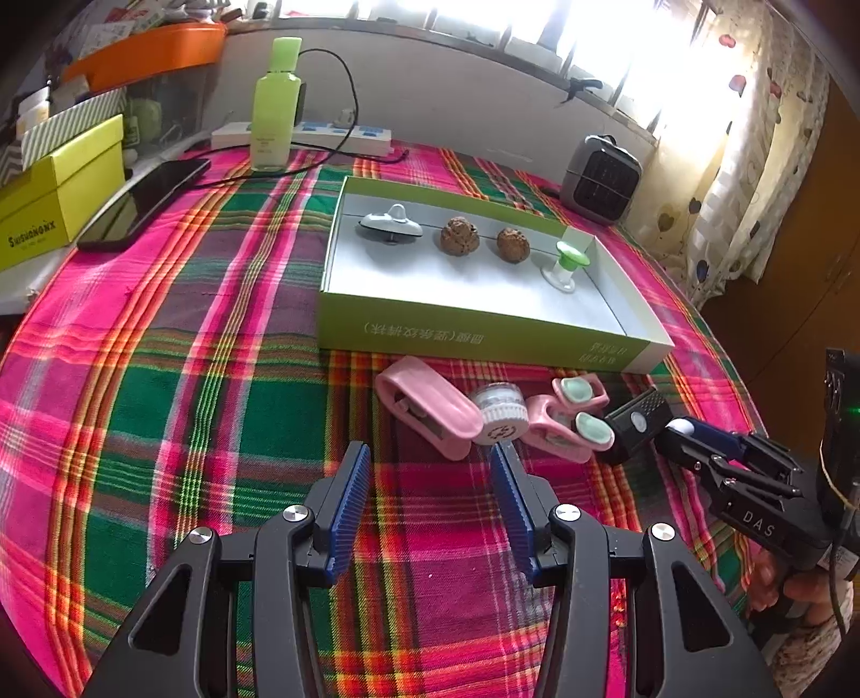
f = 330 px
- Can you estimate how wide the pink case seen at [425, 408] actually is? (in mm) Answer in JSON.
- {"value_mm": 26}
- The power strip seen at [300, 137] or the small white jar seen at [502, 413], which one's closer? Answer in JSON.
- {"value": "small white jar"}
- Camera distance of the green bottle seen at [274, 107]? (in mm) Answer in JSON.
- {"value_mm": 226}
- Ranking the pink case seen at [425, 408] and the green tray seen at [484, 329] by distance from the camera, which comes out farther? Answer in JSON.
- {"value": "green tray"}
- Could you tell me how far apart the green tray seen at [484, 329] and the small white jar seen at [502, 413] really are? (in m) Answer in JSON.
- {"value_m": 0.045}
